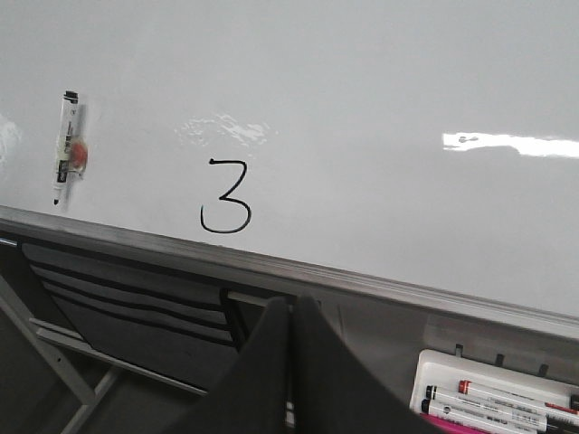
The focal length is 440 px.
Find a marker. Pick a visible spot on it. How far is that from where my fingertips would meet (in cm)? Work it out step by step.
Where the fingertips would meet: pixel (295, 327), depth ≈ 11.7 cm
Marker: pixel (69, 112), depth ≈ 51.3 cm
Ahead = object depth - fingertip depth = 51.3 - 11.7 = 39.6 cm
Right of the fingertips ≈ -25.8 cm
Down from the fingertips ≈ -14.1 cm
Distance = sqrt(ahead^2 + right^2 + down^2) = sqrt(39.6^2 + (-25.8)^2 + (-14.1)^2) = 49.3 cm
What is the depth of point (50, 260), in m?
0.708
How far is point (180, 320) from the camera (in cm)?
65.4
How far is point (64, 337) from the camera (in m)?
0.977
